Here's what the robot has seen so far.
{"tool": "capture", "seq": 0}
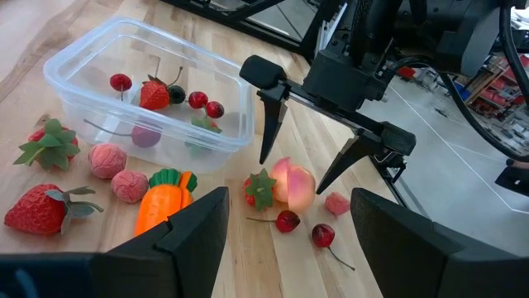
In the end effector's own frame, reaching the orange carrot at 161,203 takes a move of 86mm left, 45mm down and 71mm forward.
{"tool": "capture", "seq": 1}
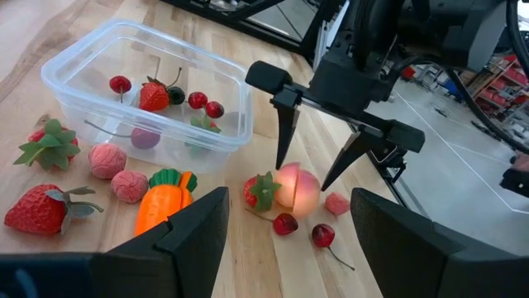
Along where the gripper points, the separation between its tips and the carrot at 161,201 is 73mm.
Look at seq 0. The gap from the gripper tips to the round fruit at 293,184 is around 173mm.
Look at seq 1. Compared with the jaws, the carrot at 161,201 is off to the left.
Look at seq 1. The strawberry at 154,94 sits 260mm from the gripper's fingertips.
